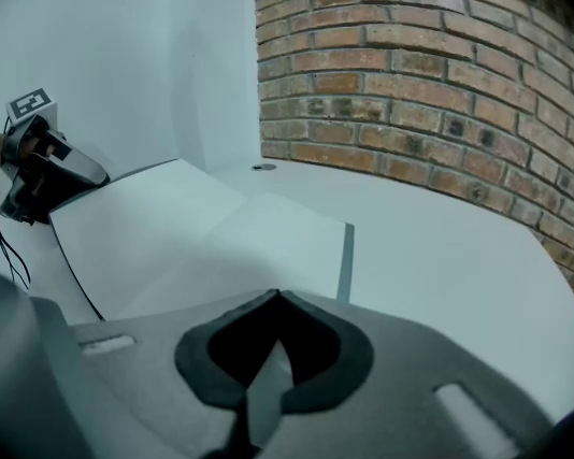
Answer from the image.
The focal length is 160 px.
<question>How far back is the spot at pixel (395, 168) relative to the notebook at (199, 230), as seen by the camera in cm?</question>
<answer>14.4</answer>
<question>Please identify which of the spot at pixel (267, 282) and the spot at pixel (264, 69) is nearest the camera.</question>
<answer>spot at pixel (267, 282)</answer>
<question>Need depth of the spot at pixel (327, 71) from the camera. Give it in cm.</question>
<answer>27.6</answer>
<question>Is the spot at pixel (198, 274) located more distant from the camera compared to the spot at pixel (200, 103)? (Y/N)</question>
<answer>N</answer>
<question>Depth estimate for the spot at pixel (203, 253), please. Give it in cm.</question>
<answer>15.9</answer>
